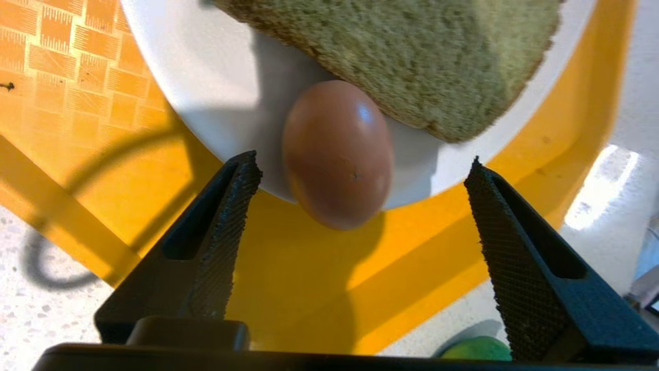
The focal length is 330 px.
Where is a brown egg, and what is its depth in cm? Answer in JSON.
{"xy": [337, 140], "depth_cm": 10.8}
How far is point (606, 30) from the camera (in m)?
0.190
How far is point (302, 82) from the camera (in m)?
0.137
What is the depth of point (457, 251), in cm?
21.6
